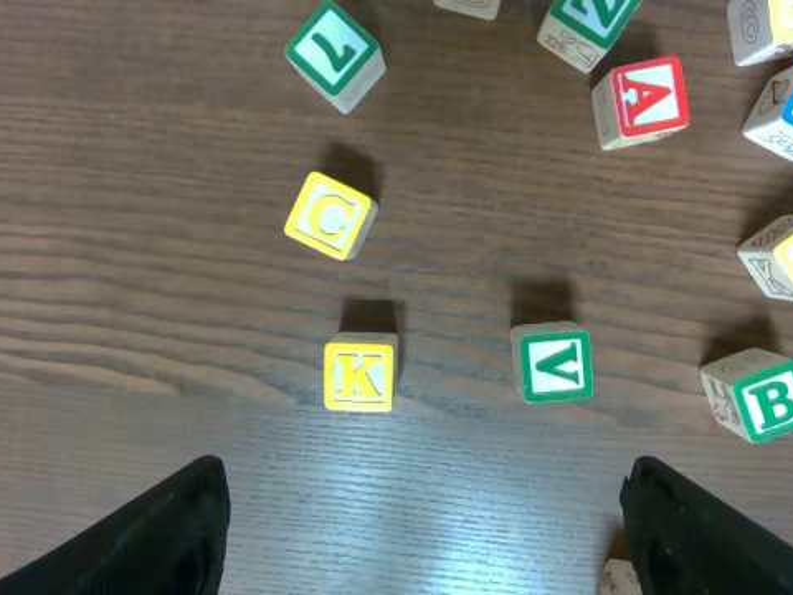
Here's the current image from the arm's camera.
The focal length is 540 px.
> Is moving the gripper left a move away from the yellow cube seen at x=331, y=217? True or false?
False.
> Does pushing the gripper 34 cm ahead make its fingertips undershoot the yellow cube seen at x=331, y=217? True or false?
False.
